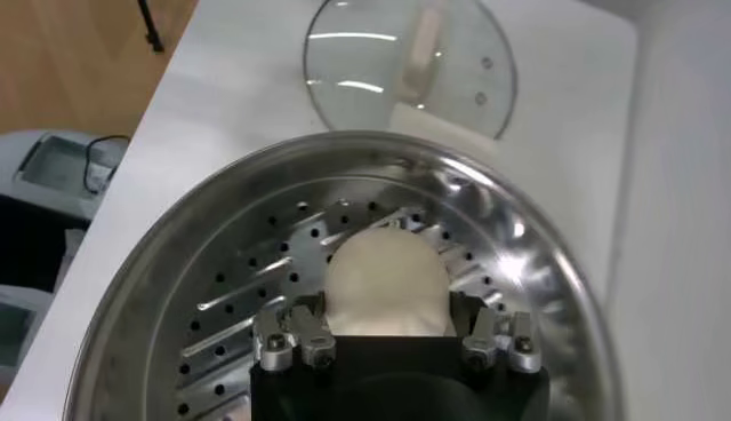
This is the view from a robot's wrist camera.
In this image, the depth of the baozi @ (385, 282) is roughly 8.8 in.
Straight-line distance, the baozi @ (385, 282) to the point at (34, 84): 57.8 in.
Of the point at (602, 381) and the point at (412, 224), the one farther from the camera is the point at (412, 224).
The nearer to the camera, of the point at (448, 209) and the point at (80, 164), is the point at (448, 209).
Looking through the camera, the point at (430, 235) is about 11.7 in away.
